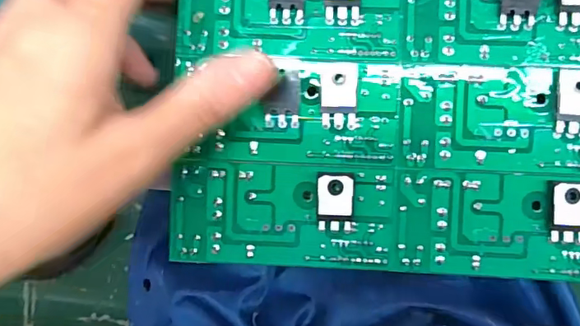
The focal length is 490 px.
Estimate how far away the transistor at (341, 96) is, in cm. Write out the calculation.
Opposite edges: (339, 63), (339, 129)
True size: about 2.8 cm
Size in the image = 129 - 63 = 66 px
Distance from the camera = focal length * true size / size in the image = 490 * 2.8 / 66 = 20.8 cm
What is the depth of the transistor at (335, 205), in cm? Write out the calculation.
Opposite edges: (335, 174), (335, 230)
True size: about 2.3 cm
Size in the image = 230 - 174 = 56 px
Distance from the camera = focal length * true size / size in the image = 490 * 2.3 / 56 = 20.1 cm
